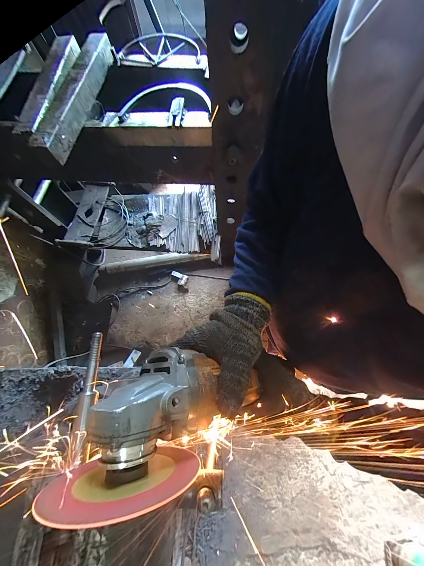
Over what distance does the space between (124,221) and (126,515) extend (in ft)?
3.765

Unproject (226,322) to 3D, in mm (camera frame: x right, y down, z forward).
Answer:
(17, 47, 245)

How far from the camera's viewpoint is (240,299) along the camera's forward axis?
0.279 meters

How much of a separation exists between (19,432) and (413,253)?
579 mm

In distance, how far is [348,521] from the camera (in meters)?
0.951

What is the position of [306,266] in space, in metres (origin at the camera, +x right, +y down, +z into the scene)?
(0.125, -0.022, 0.275)

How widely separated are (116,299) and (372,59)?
143.9 cm

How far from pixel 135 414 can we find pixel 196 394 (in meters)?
0.052

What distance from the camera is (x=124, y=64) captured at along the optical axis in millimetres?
567

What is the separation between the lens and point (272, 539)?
948 millimetres

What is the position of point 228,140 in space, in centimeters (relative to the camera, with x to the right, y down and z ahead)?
(3.8, -33.3, 48.6)

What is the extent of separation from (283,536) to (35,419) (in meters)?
1.273

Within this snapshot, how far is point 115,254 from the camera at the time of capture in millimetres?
1433

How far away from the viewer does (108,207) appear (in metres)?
1.104

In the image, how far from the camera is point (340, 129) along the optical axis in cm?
15.5

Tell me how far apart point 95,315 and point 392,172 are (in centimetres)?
142.0

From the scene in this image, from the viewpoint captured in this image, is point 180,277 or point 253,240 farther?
point 180,277

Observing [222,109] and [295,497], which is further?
[295,497]

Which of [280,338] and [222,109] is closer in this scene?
[280,338]

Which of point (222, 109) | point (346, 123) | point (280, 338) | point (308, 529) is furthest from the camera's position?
point (308, 529)

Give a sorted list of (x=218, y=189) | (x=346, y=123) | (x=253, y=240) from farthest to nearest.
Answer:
(x=218, y=189)
(x=253, y=240)
(x=346, y=123)

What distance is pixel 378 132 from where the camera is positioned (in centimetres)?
13.5

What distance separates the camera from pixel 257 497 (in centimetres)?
101.2
